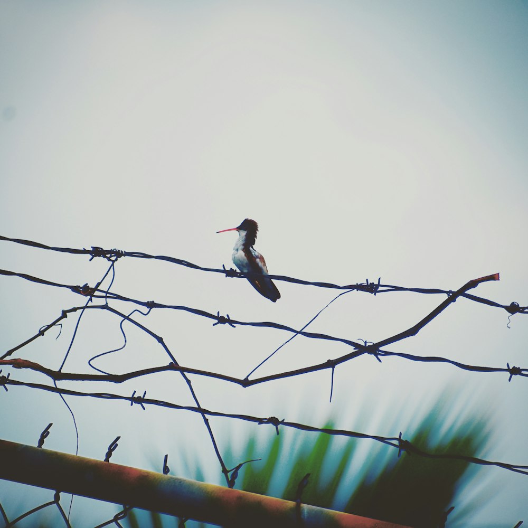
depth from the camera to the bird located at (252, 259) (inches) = 23
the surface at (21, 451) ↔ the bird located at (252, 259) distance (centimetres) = 32
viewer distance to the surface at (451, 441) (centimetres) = 32
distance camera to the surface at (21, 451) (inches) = 12
